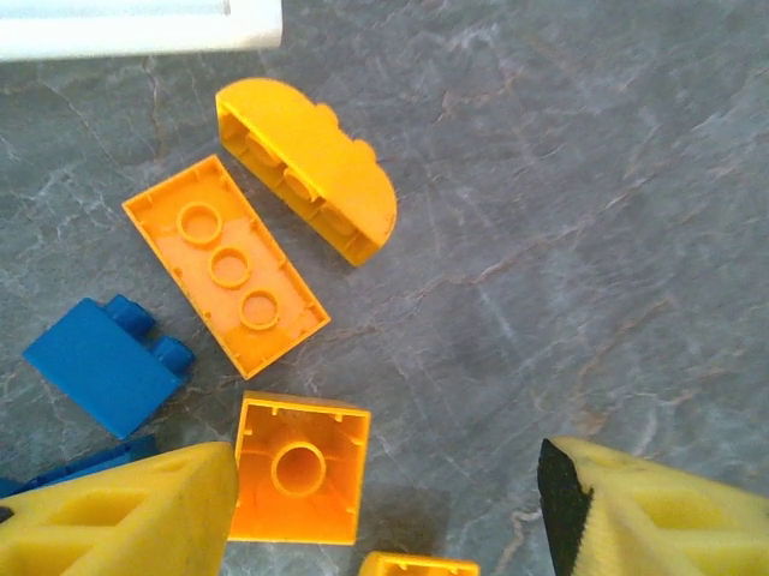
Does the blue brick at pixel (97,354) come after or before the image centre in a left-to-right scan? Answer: Before.
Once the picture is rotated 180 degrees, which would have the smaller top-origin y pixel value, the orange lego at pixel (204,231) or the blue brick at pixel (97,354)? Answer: The blue brick.
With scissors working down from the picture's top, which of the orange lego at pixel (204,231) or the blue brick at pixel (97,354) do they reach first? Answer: The orange lego.
